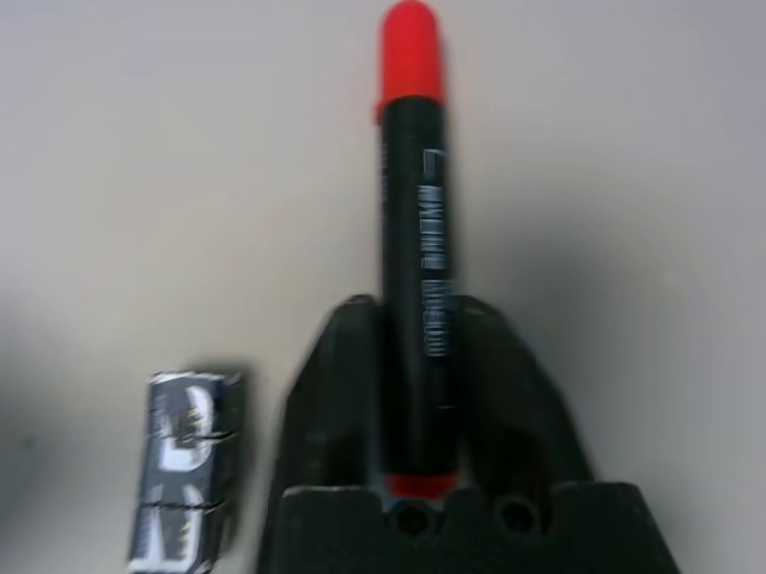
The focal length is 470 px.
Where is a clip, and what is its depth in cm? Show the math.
Pixel: (186, 466)
Edge pixels: (142, 465), (244, 477)
Apparent size = √((244 - 142)² + (477 - 465)²) = 103 px
True size ≈ 2.3 cm
Depth = focal length · true size / apparent size = 470 · 2.3 / 103 = 10.5 cm
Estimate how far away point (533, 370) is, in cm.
8.9
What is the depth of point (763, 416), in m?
0.121
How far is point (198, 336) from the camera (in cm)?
11.8
